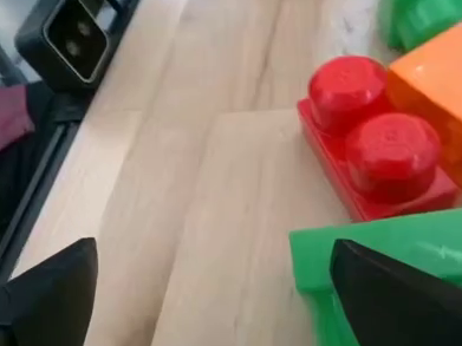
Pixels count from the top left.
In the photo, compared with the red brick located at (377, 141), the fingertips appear lower.
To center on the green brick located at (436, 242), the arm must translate right.
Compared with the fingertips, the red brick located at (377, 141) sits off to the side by 5 centimeters to the right.
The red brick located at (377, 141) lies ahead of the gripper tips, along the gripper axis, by 2 centimeters.
